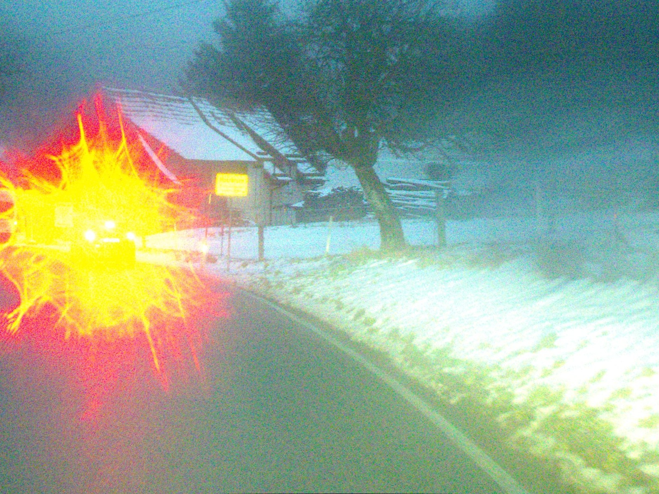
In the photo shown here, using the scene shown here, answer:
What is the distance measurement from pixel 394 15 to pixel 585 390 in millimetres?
18233

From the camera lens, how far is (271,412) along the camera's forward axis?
1138cm

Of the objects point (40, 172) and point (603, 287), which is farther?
point (40, 172)

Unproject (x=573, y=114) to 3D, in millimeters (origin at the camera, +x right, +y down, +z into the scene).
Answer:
(6666, -3591, 38449)

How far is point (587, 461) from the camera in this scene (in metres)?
8.31

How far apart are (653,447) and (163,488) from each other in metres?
2.81

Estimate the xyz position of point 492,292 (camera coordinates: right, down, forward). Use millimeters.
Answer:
(2010, 559, 17354)

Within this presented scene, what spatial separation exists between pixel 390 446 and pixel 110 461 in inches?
78.6

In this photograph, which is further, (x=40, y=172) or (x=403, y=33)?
(x=40, y=172)

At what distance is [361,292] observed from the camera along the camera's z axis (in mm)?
23621

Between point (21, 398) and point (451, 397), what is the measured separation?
12.5 ft

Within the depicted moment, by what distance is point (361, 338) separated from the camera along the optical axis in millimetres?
18706

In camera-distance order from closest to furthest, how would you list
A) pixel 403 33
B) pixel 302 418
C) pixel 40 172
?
pixel 302 418, pixel 403 33, pixel 40 172

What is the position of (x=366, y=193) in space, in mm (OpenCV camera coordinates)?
(793, -1130, 29952)

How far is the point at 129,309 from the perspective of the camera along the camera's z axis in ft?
82.4

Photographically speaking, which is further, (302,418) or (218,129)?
(218,129)

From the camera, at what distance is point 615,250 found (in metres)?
17.0

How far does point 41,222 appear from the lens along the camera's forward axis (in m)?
72.9

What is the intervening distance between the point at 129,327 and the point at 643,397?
12411mm

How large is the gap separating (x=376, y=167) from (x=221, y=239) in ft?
41.6

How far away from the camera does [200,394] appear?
1288 centimetres

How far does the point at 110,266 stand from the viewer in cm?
4401

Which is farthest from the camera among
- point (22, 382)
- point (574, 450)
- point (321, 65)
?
point (321, 65)
